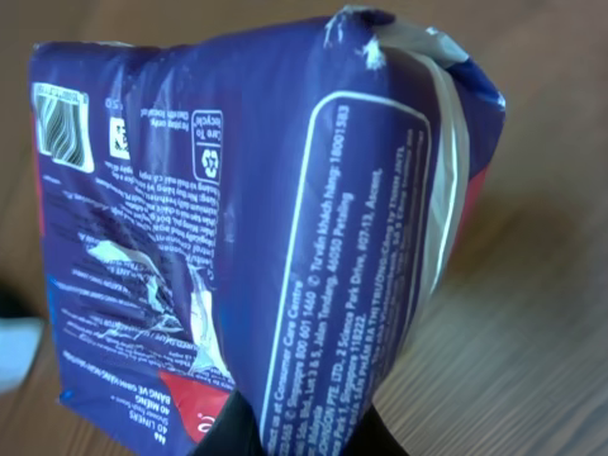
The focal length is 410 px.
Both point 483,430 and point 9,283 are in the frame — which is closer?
point 483,430

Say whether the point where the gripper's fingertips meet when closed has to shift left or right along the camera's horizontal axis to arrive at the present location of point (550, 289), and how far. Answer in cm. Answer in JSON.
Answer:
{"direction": "right", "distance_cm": 14.1}

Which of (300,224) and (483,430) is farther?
(483,430)

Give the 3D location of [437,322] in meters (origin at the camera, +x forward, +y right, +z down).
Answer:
(0.262, 0.085, 0.060)

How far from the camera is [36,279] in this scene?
467 millimetres

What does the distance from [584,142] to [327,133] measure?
0.226 m

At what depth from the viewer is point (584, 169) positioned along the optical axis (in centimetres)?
22.5

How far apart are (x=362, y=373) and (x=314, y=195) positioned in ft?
0.091

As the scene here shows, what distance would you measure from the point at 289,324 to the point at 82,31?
0.483 m

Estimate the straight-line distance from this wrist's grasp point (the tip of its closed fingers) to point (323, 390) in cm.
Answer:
3.5

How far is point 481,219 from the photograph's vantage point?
249 mm

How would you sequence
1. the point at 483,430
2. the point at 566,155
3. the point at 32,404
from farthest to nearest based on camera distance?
the point at 32,404
the point at 483,430
the point at 566,155

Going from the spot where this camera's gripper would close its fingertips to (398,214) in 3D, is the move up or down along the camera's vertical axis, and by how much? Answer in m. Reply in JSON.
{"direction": "up", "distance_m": 0.036}

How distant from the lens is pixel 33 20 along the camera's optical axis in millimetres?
409

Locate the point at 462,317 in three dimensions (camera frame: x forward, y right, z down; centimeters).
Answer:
(25.5, 9.8, 5.5)

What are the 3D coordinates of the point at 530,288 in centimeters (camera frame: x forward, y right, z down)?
(23.8, 13.1, 3.5)

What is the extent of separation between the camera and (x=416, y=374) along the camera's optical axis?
0.883 ft

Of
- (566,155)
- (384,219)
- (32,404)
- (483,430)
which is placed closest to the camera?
(384,219)

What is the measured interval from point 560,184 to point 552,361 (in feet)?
0.329

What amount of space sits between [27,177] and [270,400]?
1.722 ft

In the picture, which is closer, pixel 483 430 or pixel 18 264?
pixel 483 430

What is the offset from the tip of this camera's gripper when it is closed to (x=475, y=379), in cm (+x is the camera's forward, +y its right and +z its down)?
(15.7, 10.7, 5.9)

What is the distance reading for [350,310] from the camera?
0.061 meters

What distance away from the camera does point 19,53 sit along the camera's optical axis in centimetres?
41.3

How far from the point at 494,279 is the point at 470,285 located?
0.014m

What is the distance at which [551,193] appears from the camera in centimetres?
23.2

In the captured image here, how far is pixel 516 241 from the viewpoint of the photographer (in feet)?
0.790
